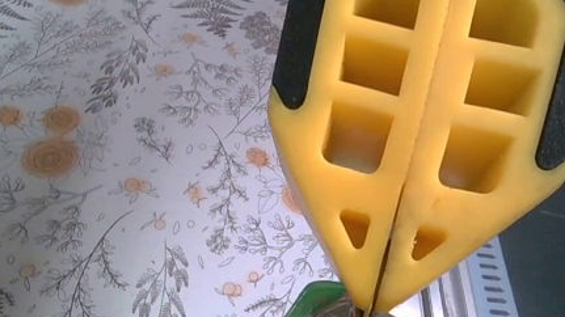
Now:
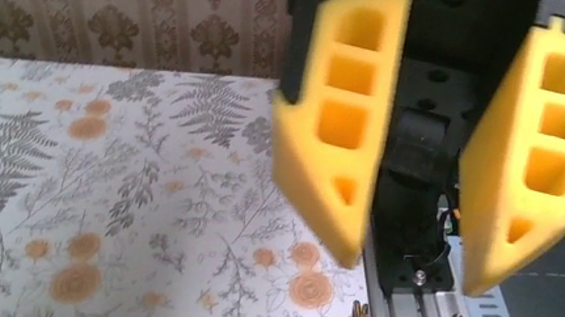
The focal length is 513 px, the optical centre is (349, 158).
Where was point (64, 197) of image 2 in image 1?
[40, 64]
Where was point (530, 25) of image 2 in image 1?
moved
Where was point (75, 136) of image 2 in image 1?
[53, 0]
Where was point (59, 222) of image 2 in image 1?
[33, 90]
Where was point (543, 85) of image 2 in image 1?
moved
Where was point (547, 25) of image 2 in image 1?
moved
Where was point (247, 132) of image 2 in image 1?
[245, 25]
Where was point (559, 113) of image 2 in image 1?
moved
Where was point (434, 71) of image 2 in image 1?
moved
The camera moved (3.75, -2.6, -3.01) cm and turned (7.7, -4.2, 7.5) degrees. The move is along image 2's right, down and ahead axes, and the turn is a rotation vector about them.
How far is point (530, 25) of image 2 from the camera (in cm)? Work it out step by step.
Same point in image 1: it moved, so can't triangulate
Estimated depth ≈ 12.6 cm
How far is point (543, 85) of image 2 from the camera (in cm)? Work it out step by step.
Same point in image 1: it moved, so can't triangulate
Estimated depth ≈ 12.7 cm
